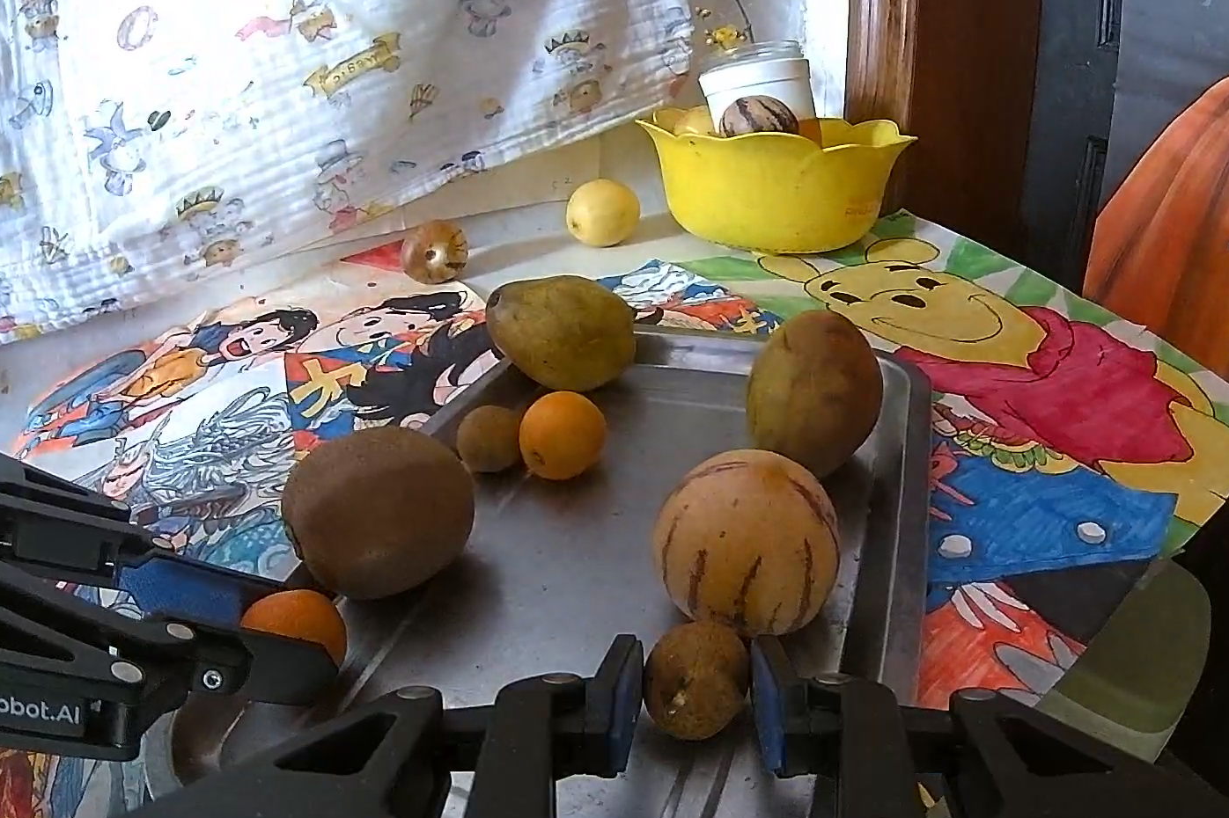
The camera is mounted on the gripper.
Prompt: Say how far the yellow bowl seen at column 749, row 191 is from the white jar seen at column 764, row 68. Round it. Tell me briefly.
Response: I get 9 cm.

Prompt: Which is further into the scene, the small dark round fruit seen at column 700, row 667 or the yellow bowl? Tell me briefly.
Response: The yellow bowl, I'd say.

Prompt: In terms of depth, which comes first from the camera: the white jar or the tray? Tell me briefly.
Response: The tray, it seems.

